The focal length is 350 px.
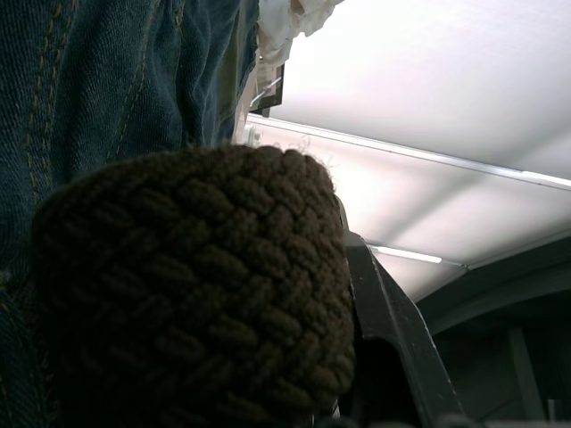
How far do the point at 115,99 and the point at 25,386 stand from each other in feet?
0.282

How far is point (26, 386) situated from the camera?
6.9cm

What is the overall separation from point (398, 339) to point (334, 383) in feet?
0.046

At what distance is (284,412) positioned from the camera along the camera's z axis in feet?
0.175

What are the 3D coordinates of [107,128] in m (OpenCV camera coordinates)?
(-0.058, -0.028, 0.114)

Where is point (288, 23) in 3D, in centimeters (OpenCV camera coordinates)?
(0.6, -30.2, 55.0)

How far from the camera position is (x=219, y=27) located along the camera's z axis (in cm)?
25.2

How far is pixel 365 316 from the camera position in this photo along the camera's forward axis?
0.065 meters

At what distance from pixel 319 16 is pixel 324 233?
2.055ft

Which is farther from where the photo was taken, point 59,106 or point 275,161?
point 59,106

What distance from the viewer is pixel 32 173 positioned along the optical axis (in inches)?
3.29

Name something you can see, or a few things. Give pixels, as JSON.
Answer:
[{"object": "braided belt", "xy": [192, 294]}]

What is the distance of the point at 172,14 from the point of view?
154 mm

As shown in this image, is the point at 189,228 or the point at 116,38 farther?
the point at 116,38

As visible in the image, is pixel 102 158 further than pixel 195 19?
No

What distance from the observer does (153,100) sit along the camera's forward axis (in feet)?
0.454

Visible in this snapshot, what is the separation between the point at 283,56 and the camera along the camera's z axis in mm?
602
